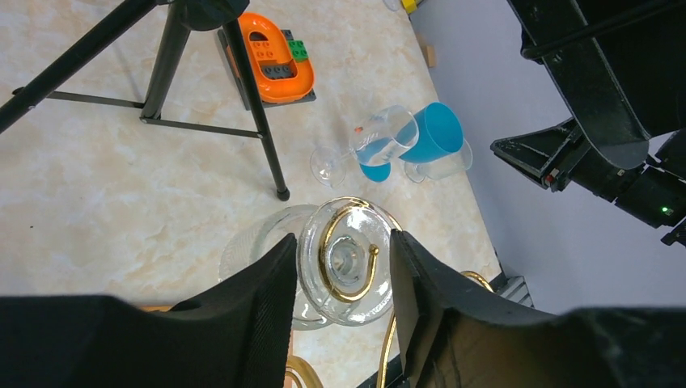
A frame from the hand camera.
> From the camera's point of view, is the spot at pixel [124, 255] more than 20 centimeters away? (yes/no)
yes
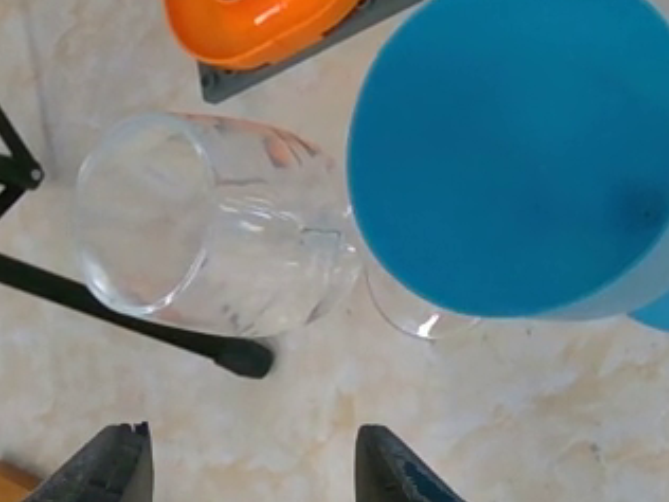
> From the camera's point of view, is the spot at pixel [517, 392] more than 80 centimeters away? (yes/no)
no
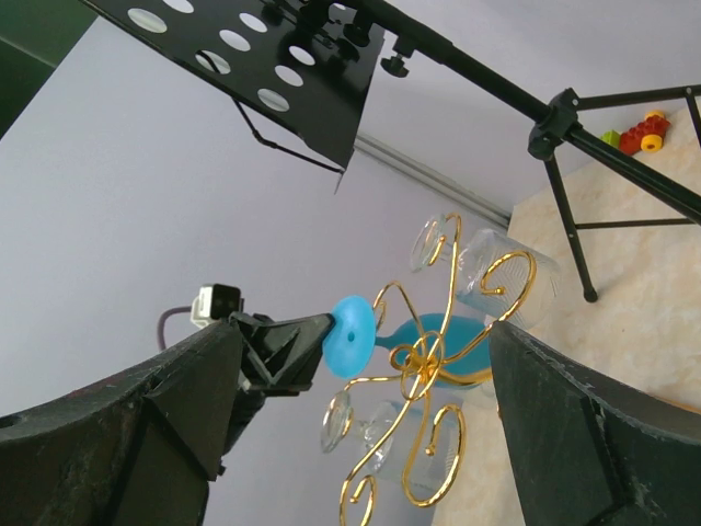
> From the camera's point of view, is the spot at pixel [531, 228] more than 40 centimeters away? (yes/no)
yes
